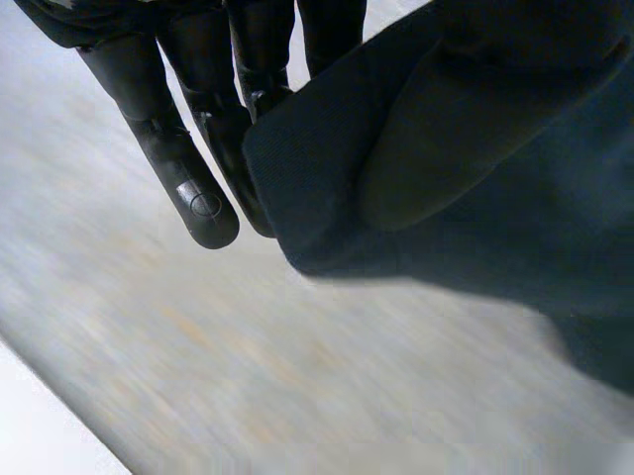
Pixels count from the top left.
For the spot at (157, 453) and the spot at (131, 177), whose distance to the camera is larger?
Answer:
spot at (131, 177)
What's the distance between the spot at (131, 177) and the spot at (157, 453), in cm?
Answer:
45.7
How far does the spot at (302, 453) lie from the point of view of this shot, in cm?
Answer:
55.8
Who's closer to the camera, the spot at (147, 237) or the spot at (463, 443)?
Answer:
spot at (463, 443)
